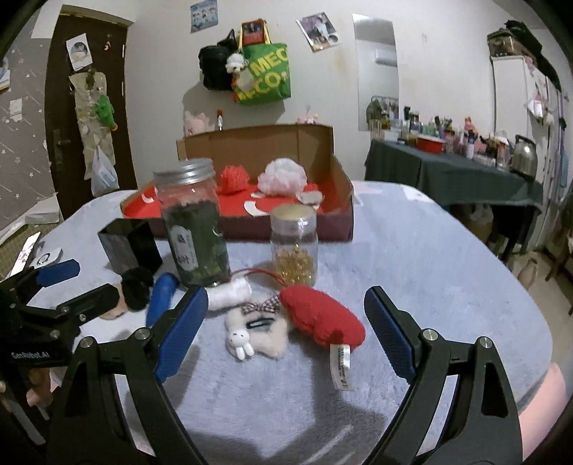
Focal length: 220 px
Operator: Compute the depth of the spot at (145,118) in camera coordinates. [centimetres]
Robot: 130.6
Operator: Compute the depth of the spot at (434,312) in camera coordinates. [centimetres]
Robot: 16.1
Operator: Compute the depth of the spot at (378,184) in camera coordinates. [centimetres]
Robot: 50.1
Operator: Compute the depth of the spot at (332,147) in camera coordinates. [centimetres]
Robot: 44.5
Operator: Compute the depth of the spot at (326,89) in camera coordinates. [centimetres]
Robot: 118.8
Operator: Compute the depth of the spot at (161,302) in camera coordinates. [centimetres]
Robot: 17.6
